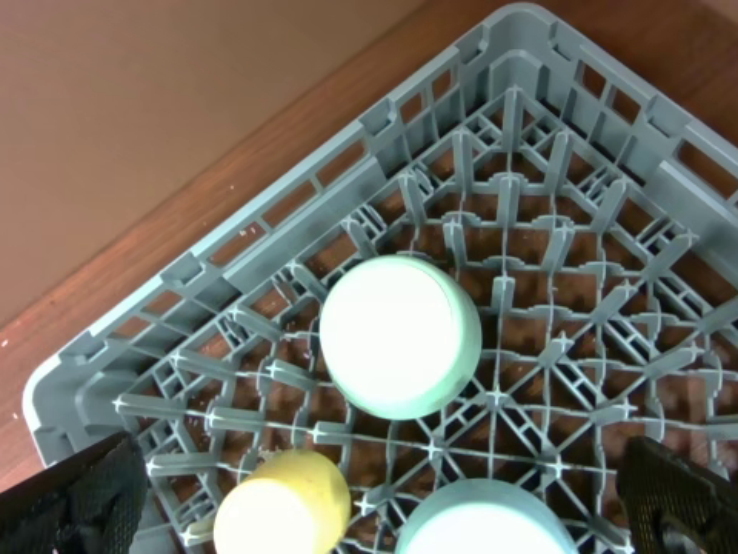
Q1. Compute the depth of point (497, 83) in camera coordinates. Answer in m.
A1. Somewhere near 0.444 m.

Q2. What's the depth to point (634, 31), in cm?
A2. Approximately 46.2 cm.

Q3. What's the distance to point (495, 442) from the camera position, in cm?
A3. 36.8 cm from the camera.

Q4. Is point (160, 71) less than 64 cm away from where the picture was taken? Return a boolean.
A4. True

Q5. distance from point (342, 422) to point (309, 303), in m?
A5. The distance is about 0.105 m.

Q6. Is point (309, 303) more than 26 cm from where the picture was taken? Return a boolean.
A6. True

